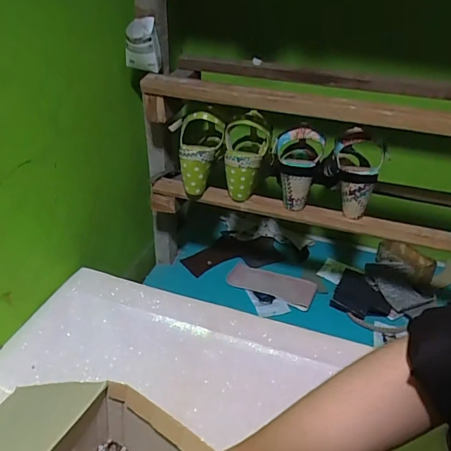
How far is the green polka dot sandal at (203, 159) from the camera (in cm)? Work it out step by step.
Endpoints: (206, 111), (193, 197)
True size ≈ 15.4 cm
Size in the image = √((206 - 193)² + (197 - 111)²) = 87 px
Focal length ≈ 430 px
Depth = focal length · true size / size in the image = 430 · 15.4 / 87 = 76.1 cm
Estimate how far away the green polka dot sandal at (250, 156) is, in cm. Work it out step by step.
Endpoints: (249, 111), (245, 201)
True size ≈ 15.6 cm
Size in the image = √((249 - 245)² + (201 - 111)²) = 90 px
Depth = focal length · true size / size in the image = 430 · 15.6 / 90 = 74.5 cm
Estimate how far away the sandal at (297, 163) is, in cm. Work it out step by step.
Endpoints: (313, 129), (285, 208)
True size ≈ 14.2 cm
Size in the image = √((313 - 285)² + (208 - 129)²) = 84 px
Depth = focal length · true size / size in the image = 430 · 14.2 / 84 = 72.7 cm
